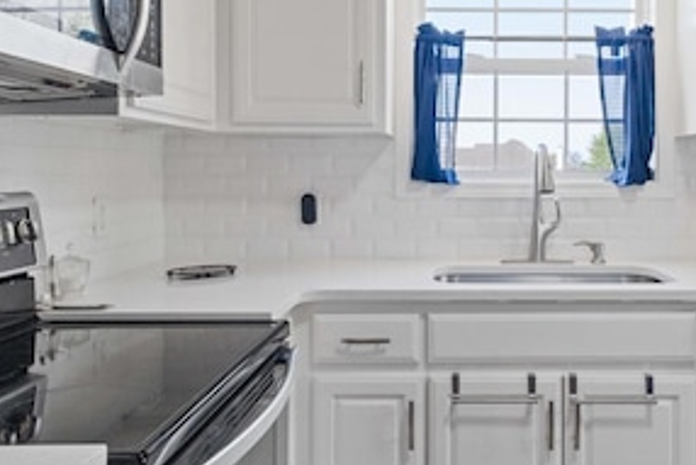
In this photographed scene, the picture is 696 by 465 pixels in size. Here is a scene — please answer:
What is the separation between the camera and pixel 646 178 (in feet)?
9.24

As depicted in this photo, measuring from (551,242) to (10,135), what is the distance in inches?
67.0

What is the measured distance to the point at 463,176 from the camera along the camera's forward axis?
119 inches

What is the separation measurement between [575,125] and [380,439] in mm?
1365

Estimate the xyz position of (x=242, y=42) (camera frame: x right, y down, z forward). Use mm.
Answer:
(-320, -600, 2698)

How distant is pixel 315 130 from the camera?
107 inches

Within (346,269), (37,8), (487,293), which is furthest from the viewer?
(346,269)

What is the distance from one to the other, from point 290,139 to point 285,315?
1.03 meters

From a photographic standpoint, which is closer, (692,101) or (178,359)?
(178,359)

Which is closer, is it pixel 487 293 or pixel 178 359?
pixel 178 359

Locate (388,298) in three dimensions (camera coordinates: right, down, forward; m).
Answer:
(0.12, 0.18, 2.32)

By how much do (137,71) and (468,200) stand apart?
4.75ft

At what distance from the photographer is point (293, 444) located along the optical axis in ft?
7.71

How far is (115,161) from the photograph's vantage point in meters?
2.71

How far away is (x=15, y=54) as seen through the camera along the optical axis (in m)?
1.36

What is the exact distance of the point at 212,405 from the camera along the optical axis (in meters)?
1.36

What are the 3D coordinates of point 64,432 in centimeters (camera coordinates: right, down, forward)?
(-37, 26, 122)

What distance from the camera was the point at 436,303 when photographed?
7.57 feet

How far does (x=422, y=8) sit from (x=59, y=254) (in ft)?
4.90

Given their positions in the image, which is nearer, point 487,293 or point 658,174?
point 487,293

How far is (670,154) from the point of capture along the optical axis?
2835mm

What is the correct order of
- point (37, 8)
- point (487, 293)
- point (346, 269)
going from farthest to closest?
point (346, 269)
point (487, 293)
point (37, 8)

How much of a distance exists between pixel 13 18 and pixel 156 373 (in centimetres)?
60
